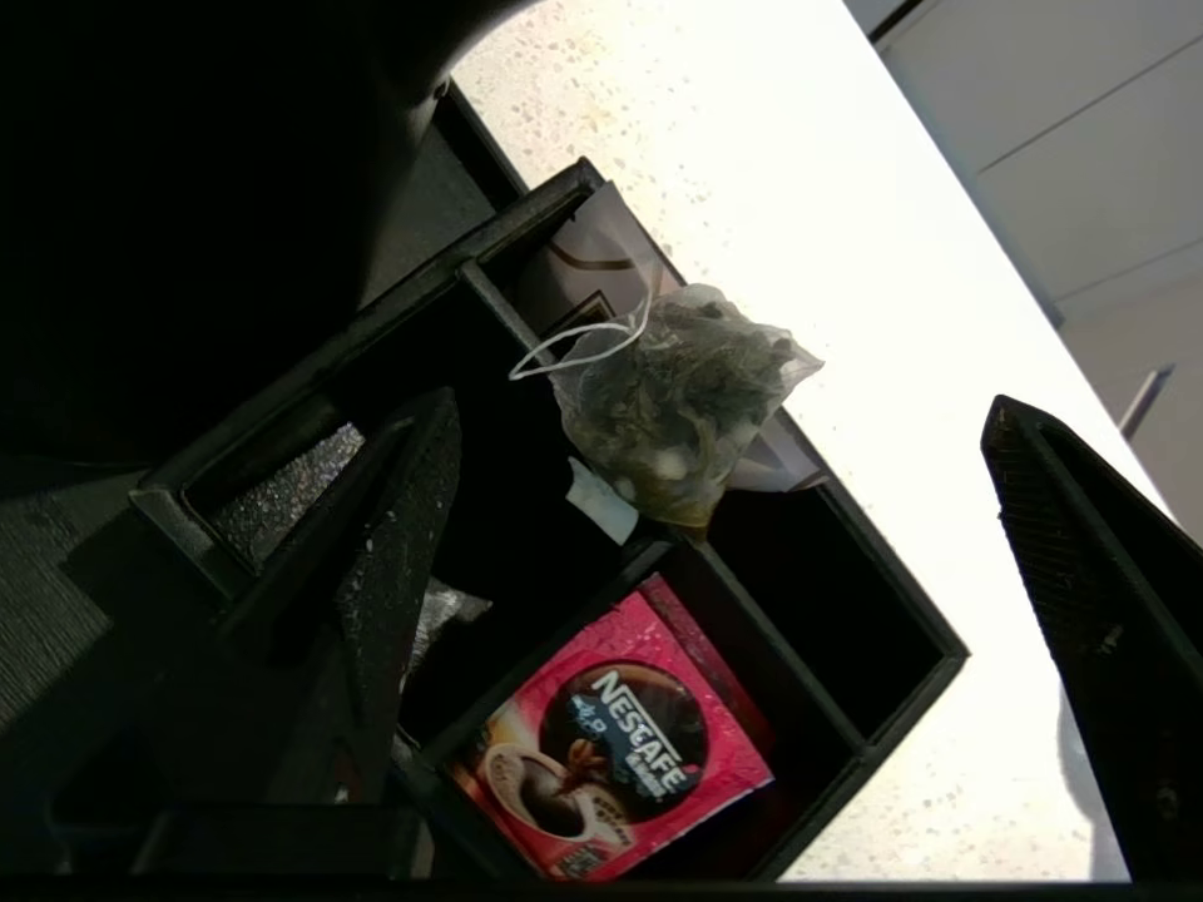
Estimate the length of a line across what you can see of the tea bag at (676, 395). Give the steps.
True size ≈ 4.5 cm
Edges: (582, 327), (749, 447)
Apparent size = √((749 − 582)² + (447 − 327)²) = 206 px
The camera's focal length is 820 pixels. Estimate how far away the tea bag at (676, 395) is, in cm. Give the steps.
Depth = focal length × true size ÷ apparent size = 820 × 4.5 ÷ 206 = 17.9 cm
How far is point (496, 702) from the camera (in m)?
0.18
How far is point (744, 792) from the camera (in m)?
0.22
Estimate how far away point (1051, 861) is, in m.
0.35
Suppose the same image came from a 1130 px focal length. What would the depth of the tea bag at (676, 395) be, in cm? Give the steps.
Depth = focal length × true size ÷ apparent size = 1130 × 4.5 ÷ 206 = 24.7 cm
